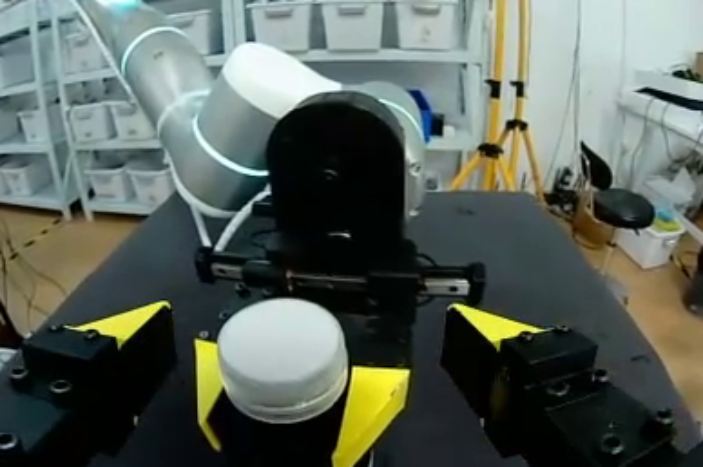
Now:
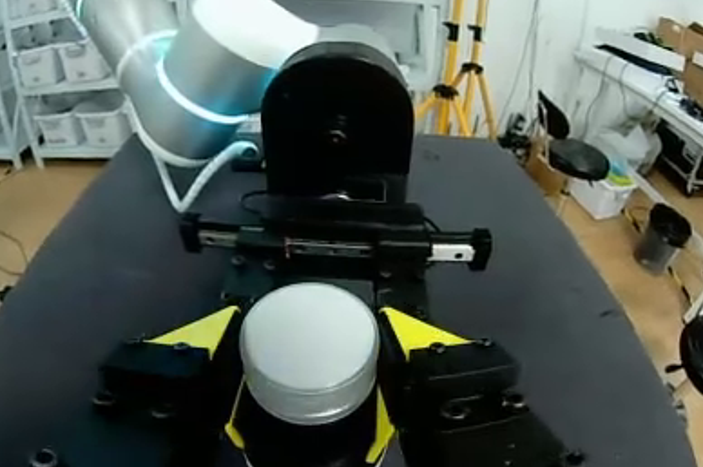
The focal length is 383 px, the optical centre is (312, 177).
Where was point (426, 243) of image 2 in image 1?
[417, 275]
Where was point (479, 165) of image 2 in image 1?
[508, 214]
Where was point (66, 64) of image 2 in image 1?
[117, 121]
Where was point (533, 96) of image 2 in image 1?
[577, 149]
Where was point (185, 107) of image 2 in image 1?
[218, 160]
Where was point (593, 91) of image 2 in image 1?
[636, 137]
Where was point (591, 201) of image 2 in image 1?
[638, 251]
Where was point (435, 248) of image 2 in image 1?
[429, 281]
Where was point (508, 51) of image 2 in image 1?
[552, 106]
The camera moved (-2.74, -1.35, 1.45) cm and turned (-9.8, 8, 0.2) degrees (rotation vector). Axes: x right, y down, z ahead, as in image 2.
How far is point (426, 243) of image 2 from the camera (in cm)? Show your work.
In image 1: (417, 275)
Lens distortion: small
Without the rotation = (417, 275) rotated by (9.8, -8, -0.2) degrees = (359, 205)
Parallax in x = 359 − 426 = -67 px
Pixels from centre = 359 − 312 = 47 px
Depth = (focal length × move right − pixels from centre × move ahead) / parallax = (383 × (-2.74) − 47 × 1.45) / (-67) = (-1049.42 − 68.15) / (-67) = -1117.57 / (-67) = 16.7 cm
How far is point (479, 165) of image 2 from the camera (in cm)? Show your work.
In image 1: (508, 214)
Lens distortion: too large to triangulate
Estimated depth ≈ 58.7 cm
